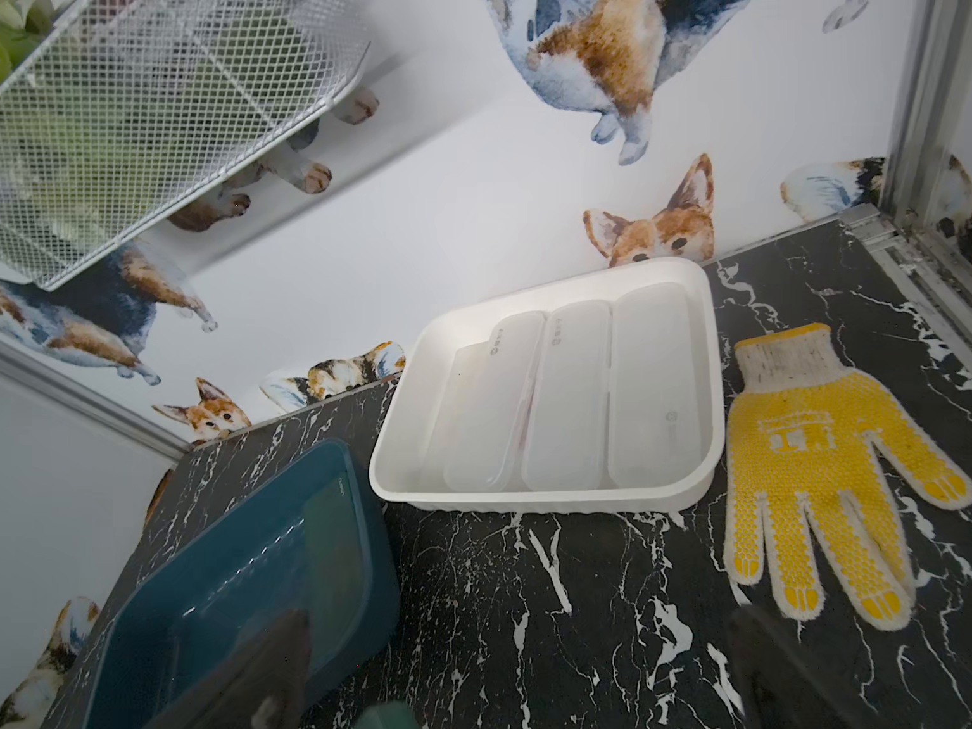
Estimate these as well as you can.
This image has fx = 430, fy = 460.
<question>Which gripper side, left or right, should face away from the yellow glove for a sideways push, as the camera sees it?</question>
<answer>left</answer>
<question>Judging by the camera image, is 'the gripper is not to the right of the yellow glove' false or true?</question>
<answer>true</answer>
